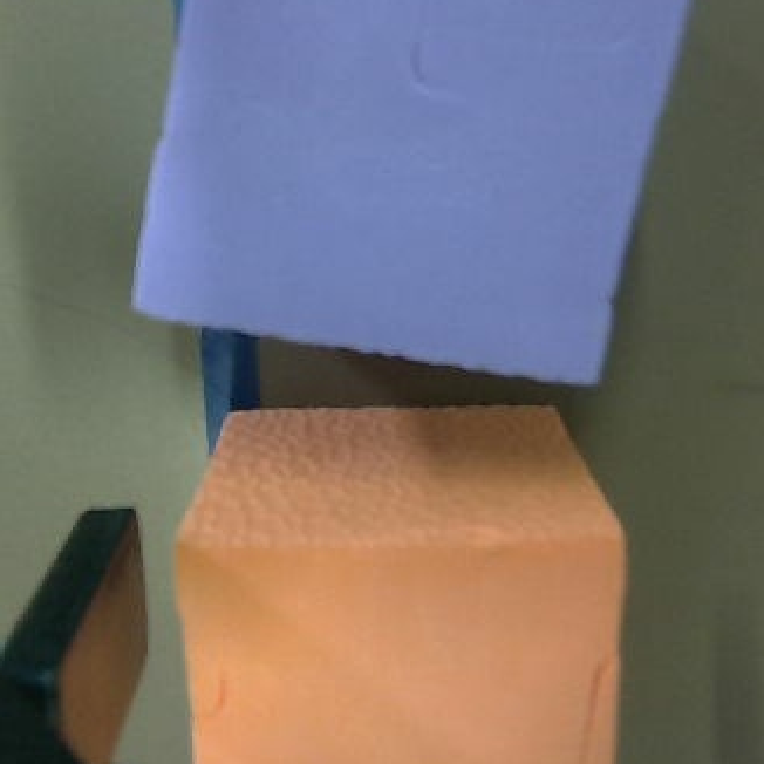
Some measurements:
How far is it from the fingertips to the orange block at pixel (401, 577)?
~0.017 metres
